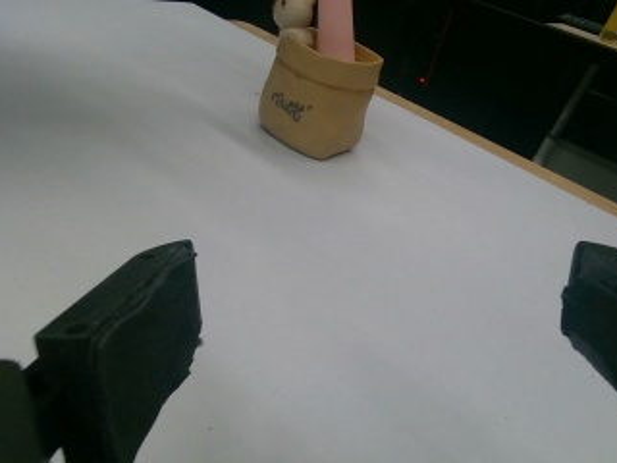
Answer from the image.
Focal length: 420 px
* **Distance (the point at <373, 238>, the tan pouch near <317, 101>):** 0.110 m
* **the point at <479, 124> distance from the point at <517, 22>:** 0.690 m
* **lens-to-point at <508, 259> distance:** 0.269 m
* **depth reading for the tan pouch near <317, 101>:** 0.298 m
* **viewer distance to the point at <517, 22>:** 0.974 m
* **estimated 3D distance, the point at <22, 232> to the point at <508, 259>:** 0.273 m
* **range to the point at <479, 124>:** 1.635 m
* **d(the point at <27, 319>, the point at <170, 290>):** 0.122 m
